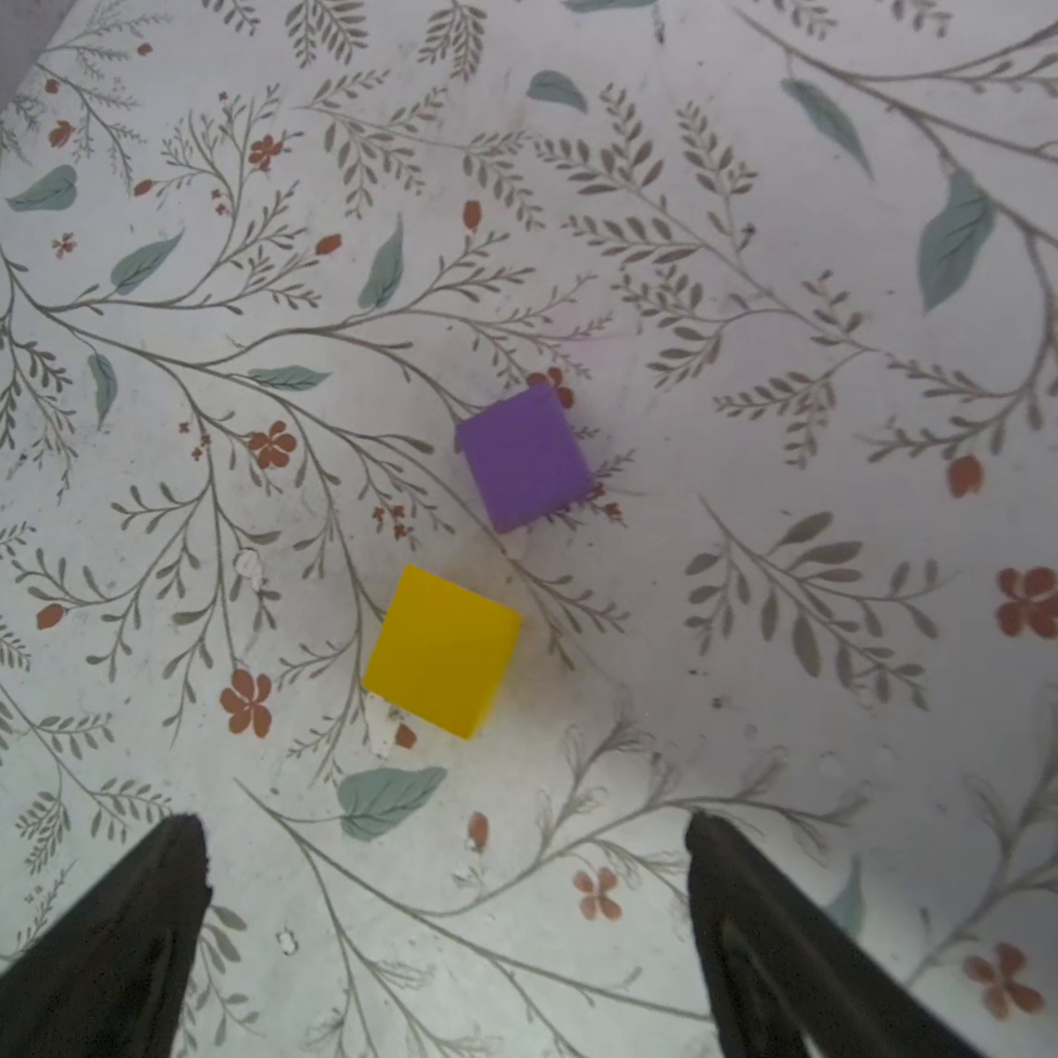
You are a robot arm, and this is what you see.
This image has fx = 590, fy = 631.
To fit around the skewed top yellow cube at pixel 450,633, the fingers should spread 31 mm.
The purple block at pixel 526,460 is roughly 29 mm across.
